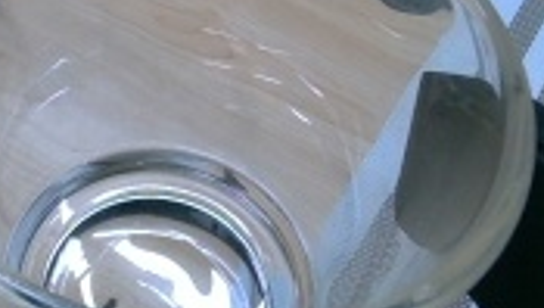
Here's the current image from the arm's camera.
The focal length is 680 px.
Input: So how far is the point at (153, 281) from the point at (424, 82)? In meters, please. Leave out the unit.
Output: 0.060
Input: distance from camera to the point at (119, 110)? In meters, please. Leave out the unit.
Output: 0.115
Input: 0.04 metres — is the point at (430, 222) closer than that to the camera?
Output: no
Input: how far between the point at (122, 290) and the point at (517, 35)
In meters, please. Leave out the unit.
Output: 0.245
